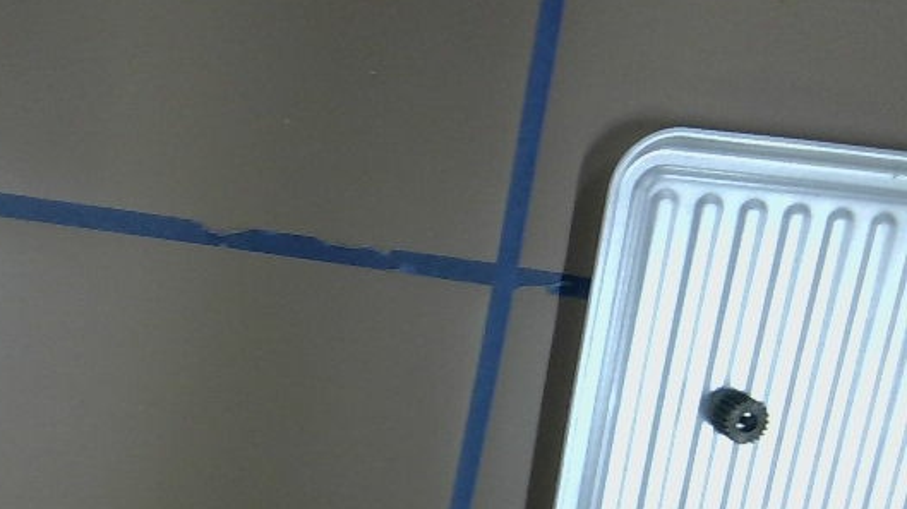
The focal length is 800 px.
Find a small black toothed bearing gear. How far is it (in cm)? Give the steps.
Pixel: (738, 415)
Endpoints: (722, 434), (747, 395)
Span in the image = sqrt((747 - 722)**2 + (434 - 395)**2) = 46 px
Actual span ~ 2.1 cm
Distance from the camera = focal length * actual span / span in the image = 800 * 2.1 / 46 = 36.5 cm
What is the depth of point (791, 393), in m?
0.37
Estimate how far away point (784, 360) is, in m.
0.36
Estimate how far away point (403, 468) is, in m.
0.37
